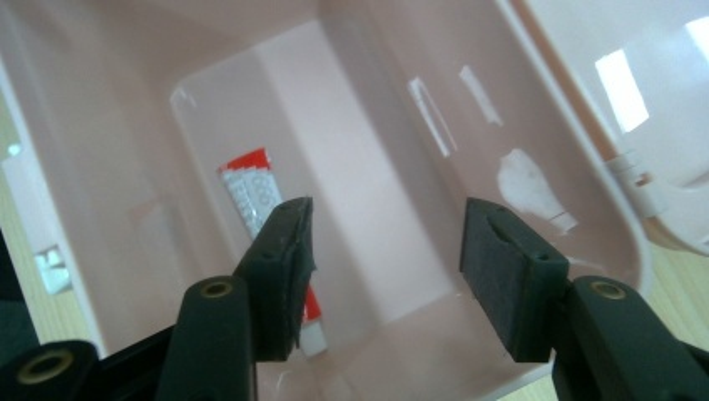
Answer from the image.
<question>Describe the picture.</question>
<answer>A black two-fingered gripper reaches over an open pale pink plastic box holding a slim red and white item, with a translucent lid open to the right.</answer>
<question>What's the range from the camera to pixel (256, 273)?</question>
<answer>0.070 meters</answer>
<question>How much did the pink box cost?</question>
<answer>Can't tell from the photo.</answer>
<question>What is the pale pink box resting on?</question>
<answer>It is resting on a light wood-grained surface.</answer>
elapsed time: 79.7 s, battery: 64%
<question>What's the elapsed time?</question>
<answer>The elapsed time is 79.7 s.</answer>
